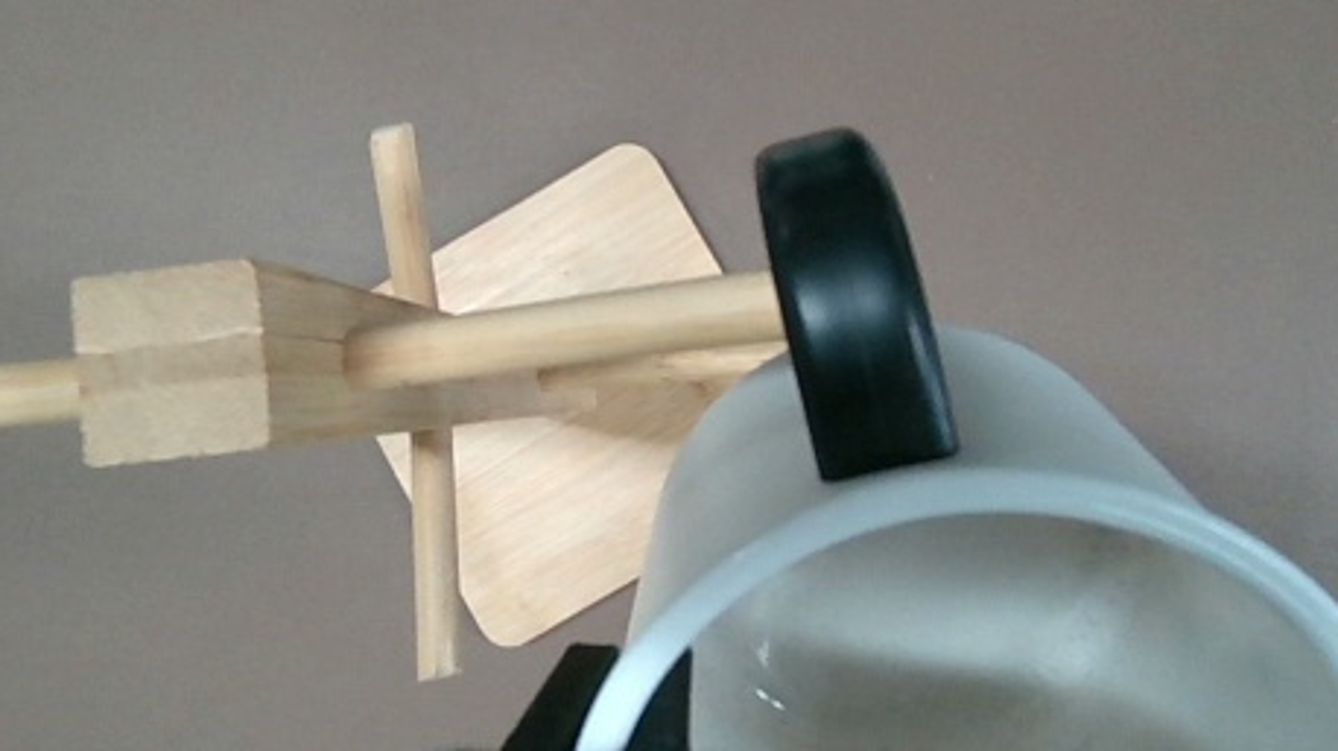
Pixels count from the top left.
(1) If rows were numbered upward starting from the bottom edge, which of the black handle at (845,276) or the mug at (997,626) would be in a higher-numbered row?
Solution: The black handle.
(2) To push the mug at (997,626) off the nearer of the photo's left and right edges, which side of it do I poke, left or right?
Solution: Left.
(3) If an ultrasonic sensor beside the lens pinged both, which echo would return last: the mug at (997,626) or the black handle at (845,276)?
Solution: The mug.
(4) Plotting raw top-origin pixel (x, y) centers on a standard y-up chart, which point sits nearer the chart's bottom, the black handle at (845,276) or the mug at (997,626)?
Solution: The black handle.
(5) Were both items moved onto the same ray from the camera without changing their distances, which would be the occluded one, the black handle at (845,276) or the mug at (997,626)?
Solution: The mug.
